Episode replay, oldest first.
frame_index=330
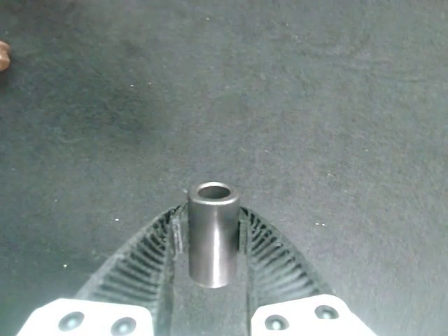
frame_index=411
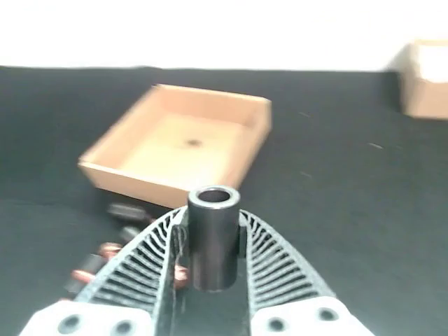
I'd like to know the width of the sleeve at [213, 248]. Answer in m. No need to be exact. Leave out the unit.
0.02

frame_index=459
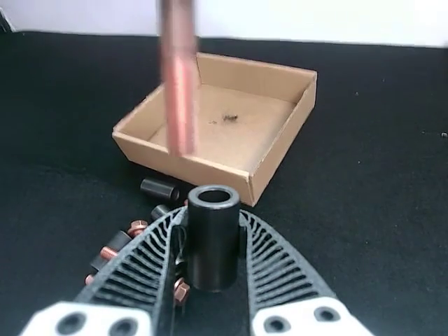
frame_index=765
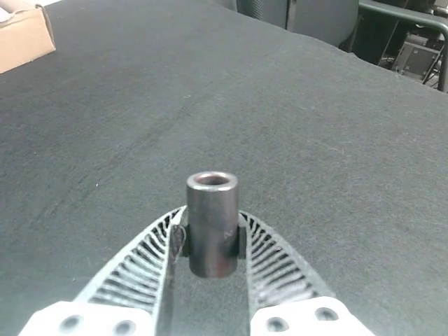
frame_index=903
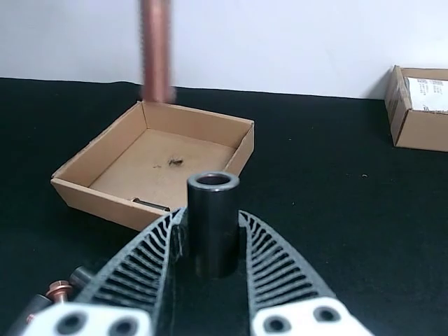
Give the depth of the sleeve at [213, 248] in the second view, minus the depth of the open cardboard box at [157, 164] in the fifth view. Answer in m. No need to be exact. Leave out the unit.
-0.26

